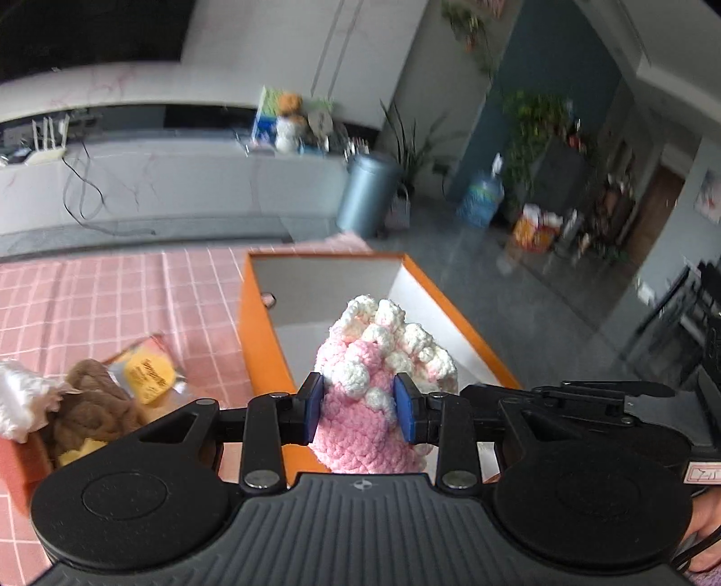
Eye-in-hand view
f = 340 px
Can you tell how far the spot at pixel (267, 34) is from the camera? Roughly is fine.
44in
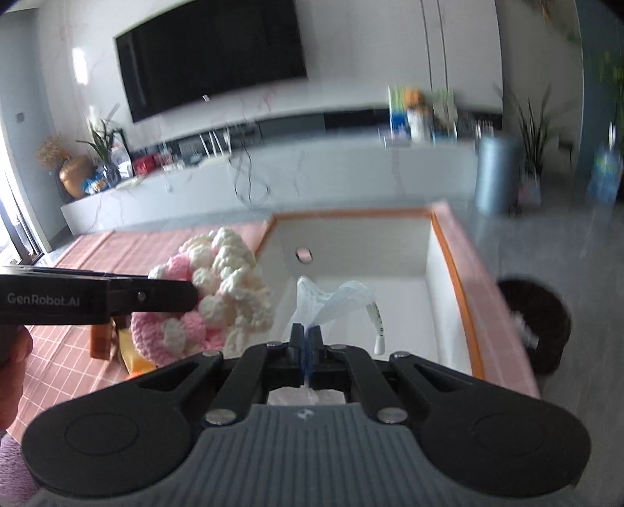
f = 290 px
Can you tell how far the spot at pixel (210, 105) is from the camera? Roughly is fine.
60in
